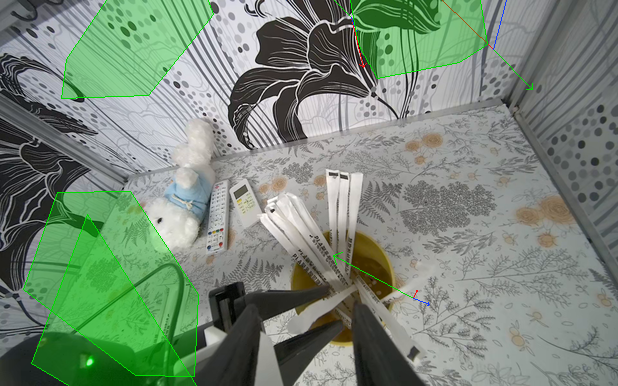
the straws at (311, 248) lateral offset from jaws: 5 mm right
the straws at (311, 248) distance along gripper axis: 141 mm
